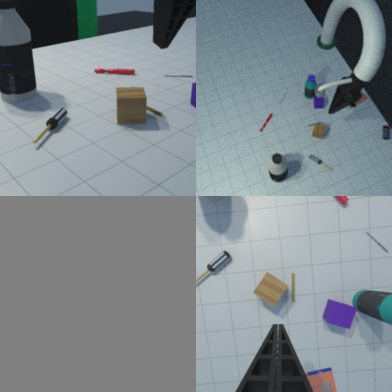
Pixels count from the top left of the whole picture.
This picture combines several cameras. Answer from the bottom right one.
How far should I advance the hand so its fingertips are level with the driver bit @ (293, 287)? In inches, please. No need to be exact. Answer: 5 in from the fingertips.
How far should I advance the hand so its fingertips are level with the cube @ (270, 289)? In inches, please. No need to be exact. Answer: 3 in from the fingertips.
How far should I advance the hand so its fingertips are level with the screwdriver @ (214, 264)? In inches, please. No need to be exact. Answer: 5 in from the fingertips.
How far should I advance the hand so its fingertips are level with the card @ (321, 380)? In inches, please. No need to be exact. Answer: 2 in from the fingertips.
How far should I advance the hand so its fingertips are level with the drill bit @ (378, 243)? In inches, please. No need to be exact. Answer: 6 in from the fingertips.
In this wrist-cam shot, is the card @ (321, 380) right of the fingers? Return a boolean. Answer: true
